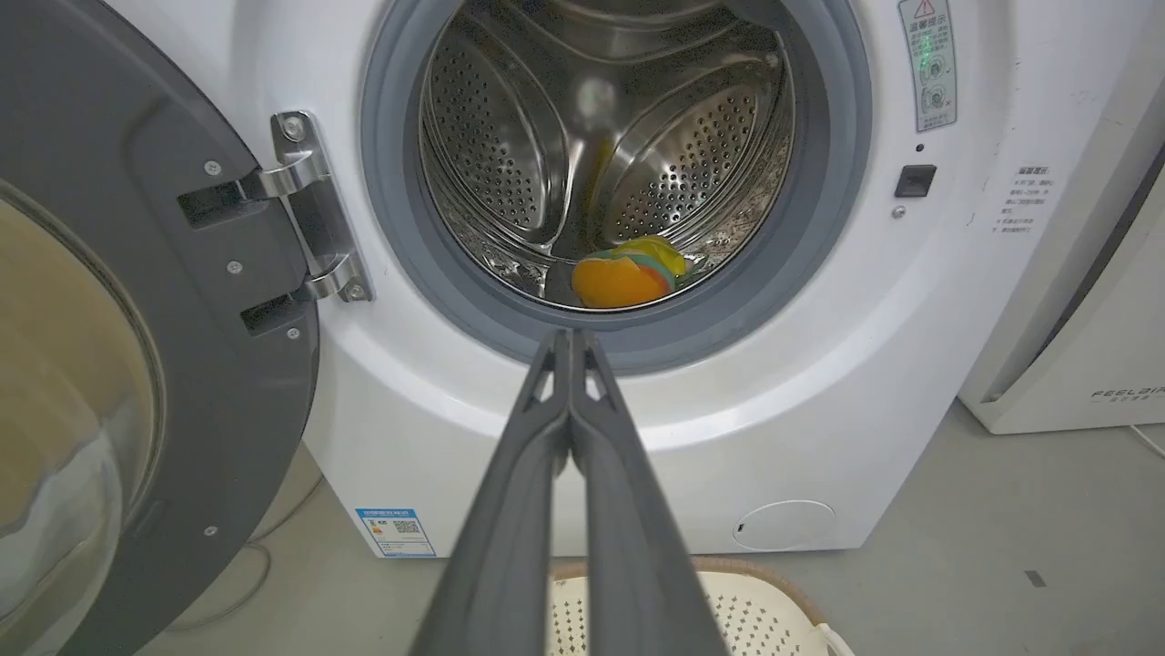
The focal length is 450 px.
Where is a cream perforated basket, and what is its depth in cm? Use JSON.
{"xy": [770, 620], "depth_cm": 41.6}
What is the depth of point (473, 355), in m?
0.40
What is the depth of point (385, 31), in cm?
25.6
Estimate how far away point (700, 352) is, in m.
0.38
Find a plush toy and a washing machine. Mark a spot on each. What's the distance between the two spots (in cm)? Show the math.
Plush toy: at (624, 276), depth ≈ 58.1 cm
Washing machine: at (317, 180), depth ≈ 30.1 cm
Difference across the image ≈ 24.2 cm
Depth difference = 58.1 - 30.1 = 28.0 cm
Straight-line distance = √(difference across the image² + depth difference²) = √(24.2² + 28.0²) = 37.0 cm
